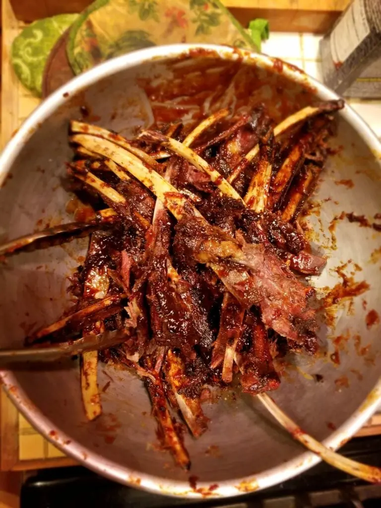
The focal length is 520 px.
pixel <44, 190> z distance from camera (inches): 26.2
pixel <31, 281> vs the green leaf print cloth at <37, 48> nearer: pixel <31, 281>
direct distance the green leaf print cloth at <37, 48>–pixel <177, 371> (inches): 20.3
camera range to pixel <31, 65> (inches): 30.6
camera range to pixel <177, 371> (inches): 25.8
